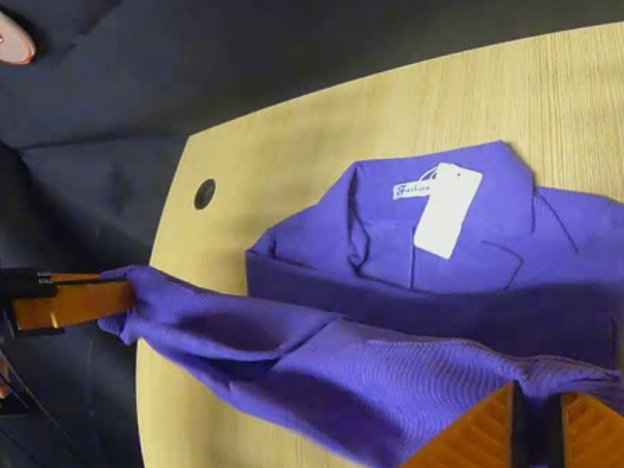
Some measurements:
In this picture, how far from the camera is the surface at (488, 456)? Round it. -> 10 centimeters.
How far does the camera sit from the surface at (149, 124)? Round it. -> 75 centimeters.
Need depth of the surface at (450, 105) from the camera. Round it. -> 44 centimeters.
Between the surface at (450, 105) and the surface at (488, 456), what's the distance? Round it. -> 42 centimeters.
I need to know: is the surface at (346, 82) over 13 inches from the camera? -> Yep.
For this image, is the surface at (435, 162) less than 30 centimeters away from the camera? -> Nope.
